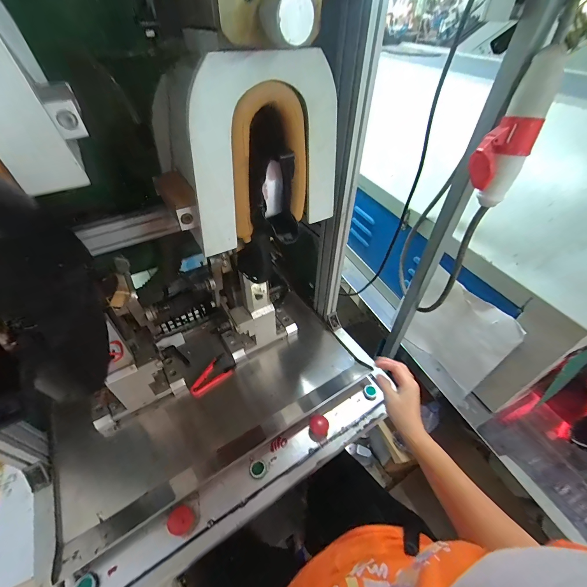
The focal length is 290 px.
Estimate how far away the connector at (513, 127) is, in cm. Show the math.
Endpoints: (566, 52), (477, 194)
Real size ≈ 22.1 cm
Apparent size = sqrt((566 - 477)^2 + (194 - 52)^2) = 168 px
Depth = focal length * real size / apparent size = 290 * 22.1 / 168 = 38.1 cm
